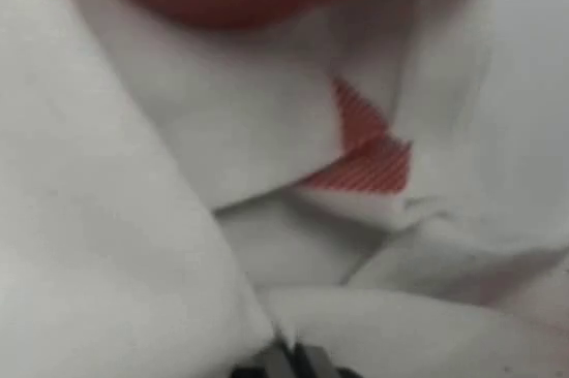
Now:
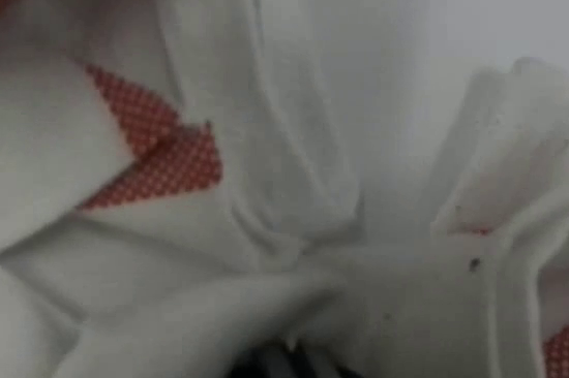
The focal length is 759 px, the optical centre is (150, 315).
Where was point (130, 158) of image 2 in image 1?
[340, 153]
